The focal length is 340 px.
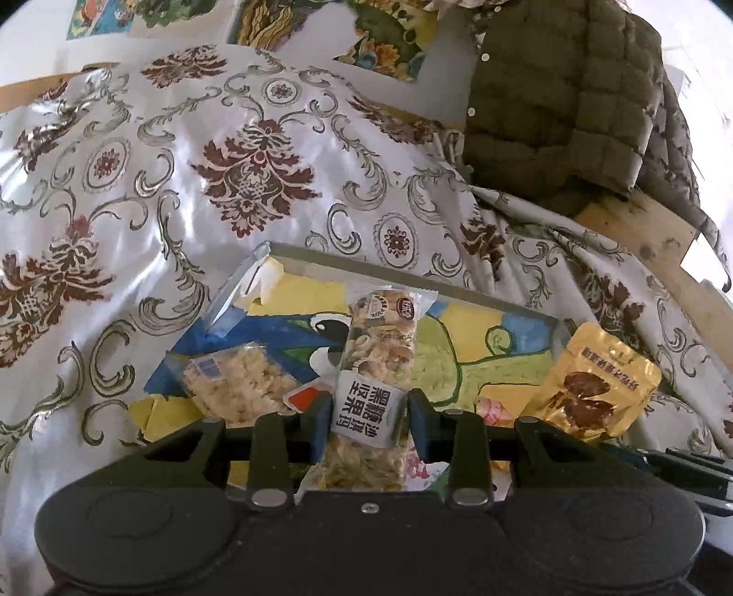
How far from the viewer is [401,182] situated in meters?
0.47

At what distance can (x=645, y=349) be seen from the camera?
0.33 m

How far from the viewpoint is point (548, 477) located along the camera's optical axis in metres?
0.06

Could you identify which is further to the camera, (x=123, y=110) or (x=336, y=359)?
(x=123, y=110)

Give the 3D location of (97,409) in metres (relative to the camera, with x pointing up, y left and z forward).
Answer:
(-0.065, 0.188, 0.174)

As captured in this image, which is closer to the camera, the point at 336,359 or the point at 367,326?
the point at 367,326

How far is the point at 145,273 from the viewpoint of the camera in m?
0.28

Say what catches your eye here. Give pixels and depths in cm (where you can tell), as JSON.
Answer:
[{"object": "white cloth", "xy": [183, 161], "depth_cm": 34.4}, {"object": "long clear-wrapped nut bar", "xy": [380, 349]}, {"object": "tray", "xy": [443, 286], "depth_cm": 36.6}, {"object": "olive quilted jacket", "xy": [564, 92], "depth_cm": 46.9}, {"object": "yellow pouch", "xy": [596, 381], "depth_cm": 15.7}]

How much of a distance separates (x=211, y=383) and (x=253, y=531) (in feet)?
0.54

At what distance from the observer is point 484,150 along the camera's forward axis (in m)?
0.64

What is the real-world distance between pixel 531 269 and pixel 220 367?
452mm

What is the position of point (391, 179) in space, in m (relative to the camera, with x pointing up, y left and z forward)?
(0.197, -0.030, 0.466)

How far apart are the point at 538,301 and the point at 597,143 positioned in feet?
1.02

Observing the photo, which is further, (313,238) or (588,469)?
(313,238)

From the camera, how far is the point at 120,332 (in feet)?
0.75

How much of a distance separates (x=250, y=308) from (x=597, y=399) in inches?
11.07

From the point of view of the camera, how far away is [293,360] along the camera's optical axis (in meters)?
0.28

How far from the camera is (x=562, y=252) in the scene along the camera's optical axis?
0.46 m
